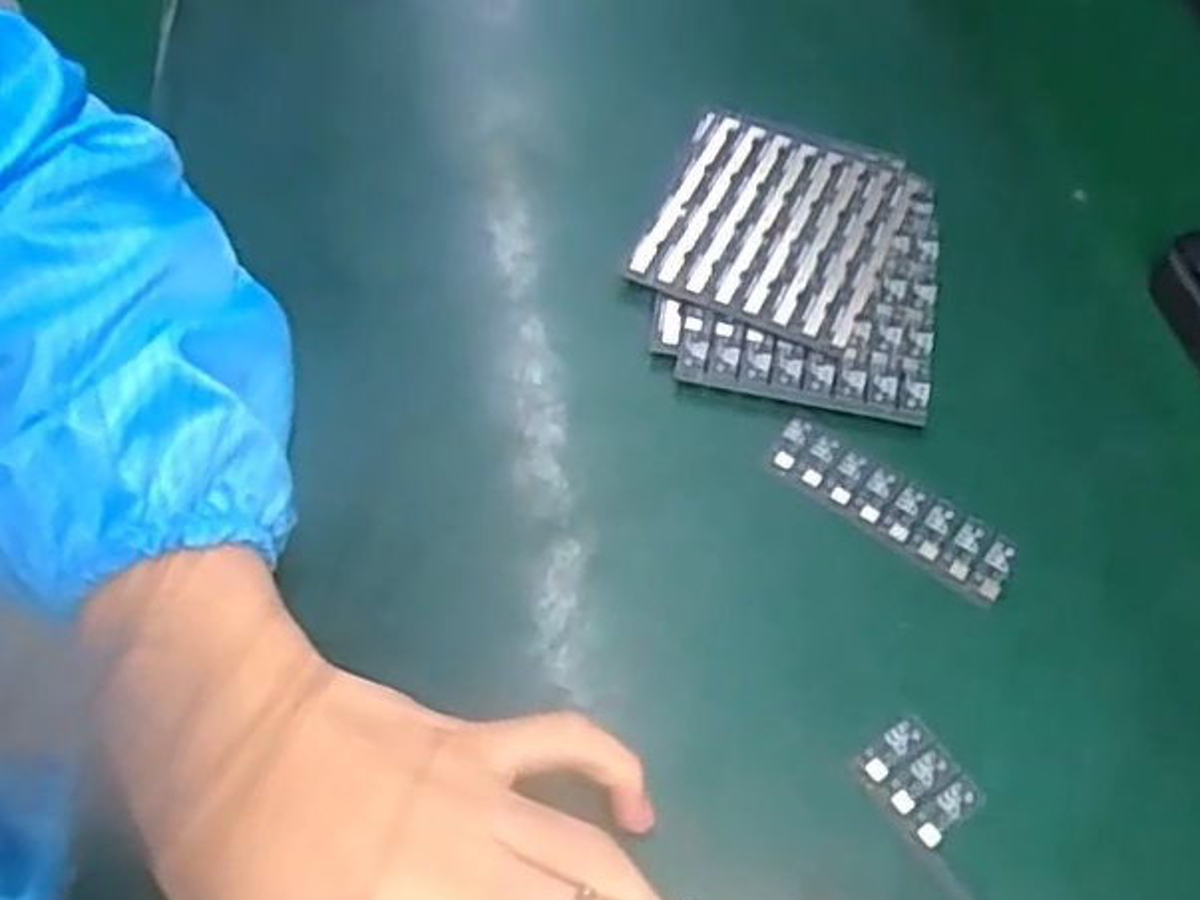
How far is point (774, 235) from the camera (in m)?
0.485
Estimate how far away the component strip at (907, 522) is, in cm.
42.3
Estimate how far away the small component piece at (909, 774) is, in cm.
36.3
